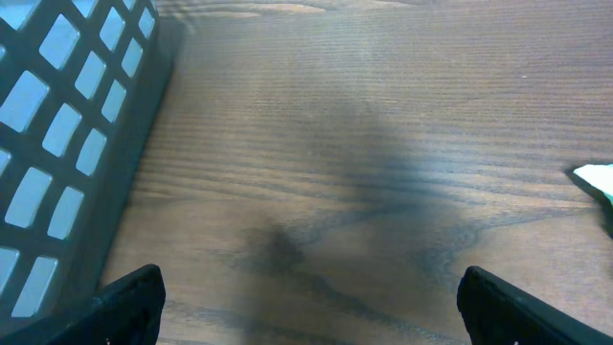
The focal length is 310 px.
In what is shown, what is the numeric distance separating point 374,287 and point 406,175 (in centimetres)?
6.9

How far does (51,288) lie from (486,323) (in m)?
0.19

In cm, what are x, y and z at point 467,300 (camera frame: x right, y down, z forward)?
(4.6, 3.7, 9.0)

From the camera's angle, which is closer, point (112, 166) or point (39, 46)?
point (39, 46)

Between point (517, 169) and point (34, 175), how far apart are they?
25.4 centimetres

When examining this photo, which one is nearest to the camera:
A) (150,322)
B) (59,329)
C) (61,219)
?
(59,329)

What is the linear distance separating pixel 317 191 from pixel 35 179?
5.57 inches

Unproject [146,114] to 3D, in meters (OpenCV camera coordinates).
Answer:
(-0.117, -0.042, 0.223)

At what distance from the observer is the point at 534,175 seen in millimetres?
182

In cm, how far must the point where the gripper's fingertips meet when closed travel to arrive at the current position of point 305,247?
8.7

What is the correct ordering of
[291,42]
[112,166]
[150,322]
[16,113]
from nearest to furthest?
[150,322] < [16,113] < [112,166] < [291,42]

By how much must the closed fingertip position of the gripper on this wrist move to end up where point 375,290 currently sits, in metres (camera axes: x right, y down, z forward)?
(0.037, 0.030, 0.072)

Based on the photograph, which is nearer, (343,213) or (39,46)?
(39,46)

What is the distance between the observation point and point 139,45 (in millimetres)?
209

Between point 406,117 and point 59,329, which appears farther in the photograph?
point 406,117

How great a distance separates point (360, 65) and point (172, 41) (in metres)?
0.17

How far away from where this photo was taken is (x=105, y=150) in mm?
184

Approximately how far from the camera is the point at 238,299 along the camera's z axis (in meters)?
0.17

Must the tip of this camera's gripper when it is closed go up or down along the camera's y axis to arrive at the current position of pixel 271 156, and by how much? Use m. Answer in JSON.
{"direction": "up", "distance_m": 0.045}

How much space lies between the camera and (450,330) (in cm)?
15.5

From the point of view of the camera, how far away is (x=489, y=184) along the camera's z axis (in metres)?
0.18

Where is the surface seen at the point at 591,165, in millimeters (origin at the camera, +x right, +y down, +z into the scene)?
(164, -4, 178)

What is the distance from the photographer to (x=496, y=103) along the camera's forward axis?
20.7 cm

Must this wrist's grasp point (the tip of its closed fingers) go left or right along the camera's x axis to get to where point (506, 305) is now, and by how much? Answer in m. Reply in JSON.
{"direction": "right", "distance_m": 0.047}

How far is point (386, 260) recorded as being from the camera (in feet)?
0.57

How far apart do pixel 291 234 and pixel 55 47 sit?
0.494ft

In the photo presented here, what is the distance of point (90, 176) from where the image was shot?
17.3cm
